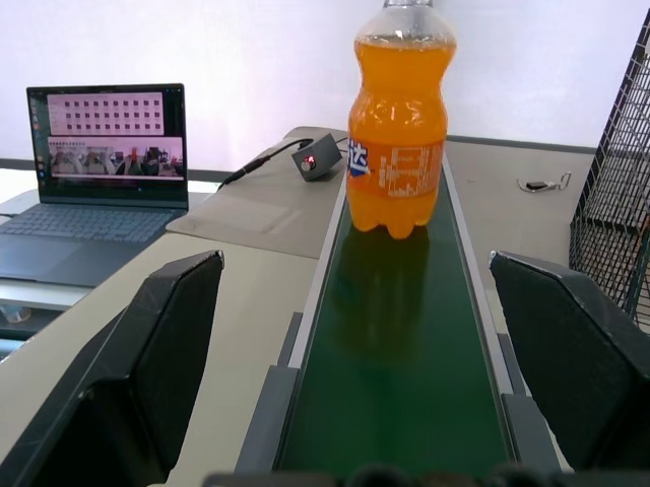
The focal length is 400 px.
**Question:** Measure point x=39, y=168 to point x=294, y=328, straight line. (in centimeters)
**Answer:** ~86 centimeters

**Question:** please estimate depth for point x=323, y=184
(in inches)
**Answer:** ~21 inches

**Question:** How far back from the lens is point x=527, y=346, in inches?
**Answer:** ~3 inches

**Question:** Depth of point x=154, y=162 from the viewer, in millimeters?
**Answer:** ~763 millimeters

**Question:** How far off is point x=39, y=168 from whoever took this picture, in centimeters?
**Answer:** ~81 centimeters

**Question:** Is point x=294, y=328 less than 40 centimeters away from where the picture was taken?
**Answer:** Yes

